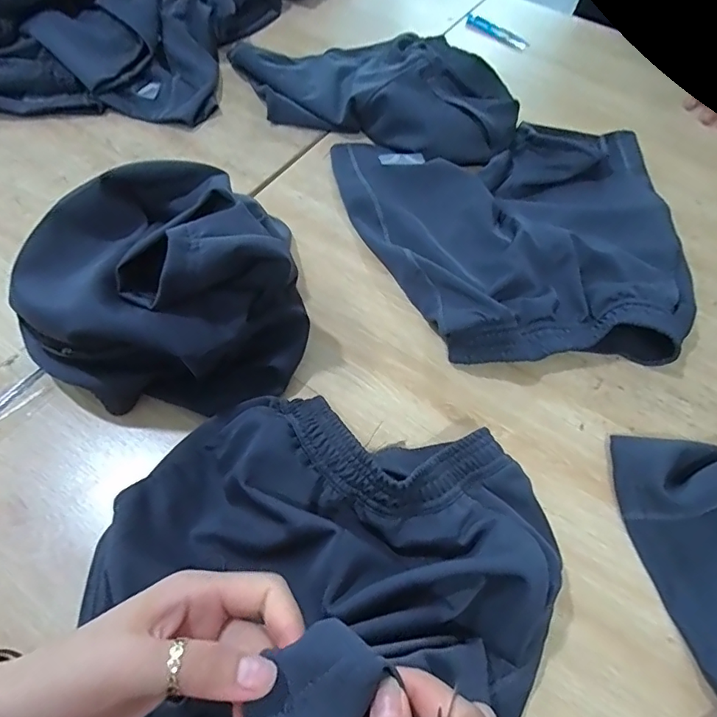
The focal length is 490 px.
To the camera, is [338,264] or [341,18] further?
[341,18]

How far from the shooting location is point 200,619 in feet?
0.72

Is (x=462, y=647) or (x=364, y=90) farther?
(x=364, y=90)

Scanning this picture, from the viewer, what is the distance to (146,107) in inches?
24.98

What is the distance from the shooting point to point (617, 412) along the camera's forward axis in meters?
0.45

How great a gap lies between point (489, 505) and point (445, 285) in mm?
203

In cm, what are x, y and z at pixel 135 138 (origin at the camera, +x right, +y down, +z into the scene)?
(-27.8, -27.5, 60.9)

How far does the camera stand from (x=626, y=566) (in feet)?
1.22

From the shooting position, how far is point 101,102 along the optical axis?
62.5 cm

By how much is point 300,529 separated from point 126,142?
21.07 inches

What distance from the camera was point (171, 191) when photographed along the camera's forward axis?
0.40m

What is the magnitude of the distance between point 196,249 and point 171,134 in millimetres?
356

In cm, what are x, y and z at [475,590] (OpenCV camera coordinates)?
(7.6, 15.0, 31.6)

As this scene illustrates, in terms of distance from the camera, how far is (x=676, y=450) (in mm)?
398

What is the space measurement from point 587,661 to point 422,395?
0.23m

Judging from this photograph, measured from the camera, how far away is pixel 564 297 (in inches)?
19.41

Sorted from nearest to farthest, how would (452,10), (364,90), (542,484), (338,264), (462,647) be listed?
(462,647) < (542,484) < (338,264) < (364,90) < (452,10)

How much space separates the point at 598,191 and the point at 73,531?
653 mm

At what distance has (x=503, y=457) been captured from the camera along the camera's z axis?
1.251 ft

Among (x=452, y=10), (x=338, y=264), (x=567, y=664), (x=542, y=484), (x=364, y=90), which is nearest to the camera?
(x=567, y=664)

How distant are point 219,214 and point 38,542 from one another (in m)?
0.28

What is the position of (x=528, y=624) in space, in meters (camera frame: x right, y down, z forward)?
(0.107, 0.167, 0.307)
